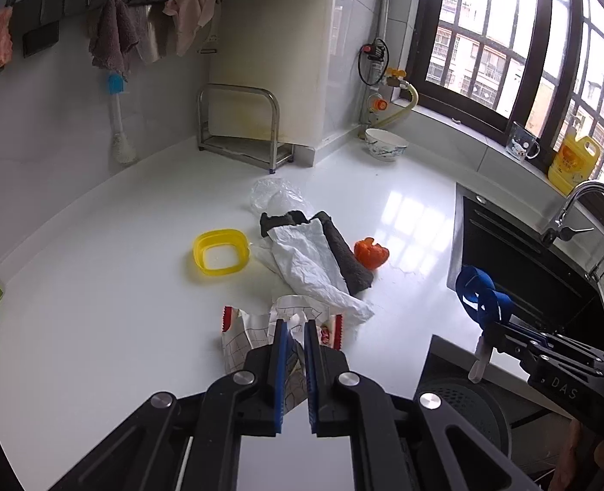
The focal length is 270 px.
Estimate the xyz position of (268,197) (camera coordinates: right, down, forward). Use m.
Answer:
(-0.053, -0.077, 0.416)

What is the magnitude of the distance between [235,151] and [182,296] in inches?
14.05

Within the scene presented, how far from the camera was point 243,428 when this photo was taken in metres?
0.059

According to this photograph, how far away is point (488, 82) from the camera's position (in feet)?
1.978

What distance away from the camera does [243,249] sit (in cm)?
34.8

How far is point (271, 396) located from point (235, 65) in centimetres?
55.8

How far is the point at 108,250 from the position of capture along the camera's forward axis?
32.1cm

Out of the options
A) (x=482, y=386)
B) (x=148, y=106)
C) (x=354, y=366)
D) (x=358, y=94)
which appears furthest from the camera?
(x=358, y=94)

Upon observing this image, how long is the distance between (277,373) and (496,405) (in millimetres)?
427

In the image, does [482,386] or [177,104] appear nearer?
[482,386]

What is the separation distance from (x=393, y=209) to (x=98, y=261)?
51.3 centimetres

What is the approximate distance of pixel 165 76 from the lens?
0.393m

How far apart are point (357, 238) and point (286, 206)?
12.4 centimetres

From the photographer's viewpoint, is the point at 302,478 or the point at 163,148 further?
the point at 163,148

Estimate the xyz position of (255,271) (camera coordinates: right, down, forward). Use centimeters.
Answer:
(-5.8, 3.3, 33.1)

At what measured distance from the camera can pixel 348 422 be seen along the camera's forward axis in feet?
0.197

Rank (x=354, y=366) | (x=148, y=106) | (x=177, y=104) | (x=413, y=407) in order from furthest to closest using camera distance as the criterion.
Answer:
(x=177, y=104)
(x=148, y=106)
(x=354, y=366)
(x=413, y=407)

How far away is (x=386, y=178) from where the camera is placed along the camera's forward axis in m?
0.574

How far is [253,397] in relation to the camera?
6.8cm

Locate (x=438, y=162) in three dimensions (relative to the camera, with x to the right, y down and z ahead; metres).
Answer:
(0.406, -0.254, 0.689)

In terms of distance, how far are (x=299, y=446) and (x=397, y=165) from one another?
2.169 ft

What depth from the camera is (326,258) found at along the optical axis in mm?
321

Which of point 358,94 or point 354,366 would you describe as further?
point 358,94
